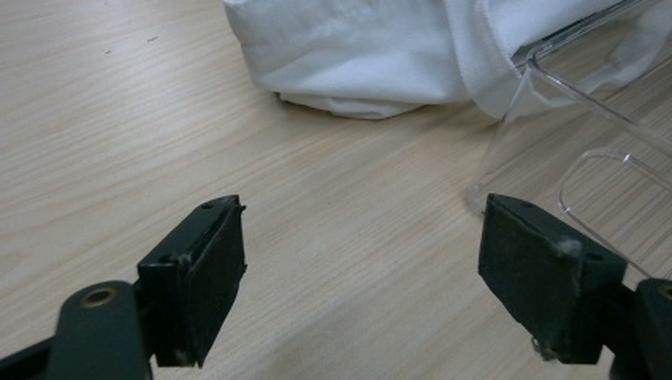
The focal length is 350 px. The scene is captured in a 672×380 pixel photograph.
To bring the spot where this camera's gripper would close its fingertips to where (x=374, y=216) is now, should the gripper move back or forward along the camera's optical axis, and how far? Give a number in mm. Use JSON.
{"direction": "forward", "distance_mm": 55}

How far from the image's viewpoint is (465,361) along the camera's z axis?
129mm

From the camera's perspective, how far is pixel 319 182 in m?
0.181

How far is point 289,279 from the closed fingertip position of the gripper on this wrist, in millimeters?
55

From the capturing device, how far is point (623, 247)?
0.159m

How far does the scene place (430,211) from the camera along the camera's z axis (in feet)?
0.561

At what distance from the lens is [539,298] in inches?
2.91

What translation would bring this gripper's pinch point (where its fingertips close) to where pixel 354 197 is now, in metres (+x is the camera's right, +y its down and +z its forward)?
(0.000, -0.004, 0.062)

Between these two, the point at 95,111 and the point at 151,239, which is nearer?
the point at 151,239

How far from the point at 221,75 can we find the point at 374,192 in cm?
14.1

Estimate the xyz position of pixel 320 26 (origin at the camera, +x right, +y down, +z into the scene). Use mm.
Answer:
(-8, -83, 173)

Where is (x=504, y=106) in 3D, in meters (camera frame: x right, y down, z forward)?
(0.087, -0.043, 0.177)

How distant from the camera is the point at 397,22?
18.3 cm

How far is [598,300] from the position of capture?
0.065m

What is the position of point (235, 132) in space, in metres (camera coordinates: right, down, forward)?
(-0.059, -0.034, 0.203)

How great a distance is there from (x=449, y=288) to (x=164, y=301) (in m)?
0.117

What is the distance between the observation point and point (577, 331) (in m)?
0.067

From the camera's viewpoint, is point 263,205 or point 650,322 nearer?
point 650,322

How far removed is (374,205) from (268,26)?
0.332 feet

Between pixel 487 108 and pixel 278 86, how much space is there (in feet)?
0.369

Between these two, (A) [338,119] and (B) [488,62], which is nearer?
(B) [488,62]

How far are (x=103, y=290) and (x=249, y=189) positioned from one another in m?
0.115

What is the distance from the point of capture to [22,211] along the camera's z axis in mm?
167

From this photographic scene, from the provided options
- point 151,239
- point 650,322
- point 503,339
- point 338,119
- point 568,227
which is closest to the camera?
point 650,322

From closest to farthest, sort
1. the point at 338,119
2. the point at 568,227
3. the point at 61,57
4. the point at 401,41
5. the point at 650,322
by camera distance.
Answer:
1. the point at 650,322
2. the point at 568,227
3. the point at 401,41
4. the point at 338,119
5. the point at 61,57

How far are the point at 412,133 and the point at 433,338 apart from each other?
0.379 feet

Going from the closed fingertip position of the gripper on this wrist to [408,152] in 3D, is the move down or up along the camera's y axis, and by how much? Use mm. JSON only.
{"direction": "up", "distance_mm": 29}
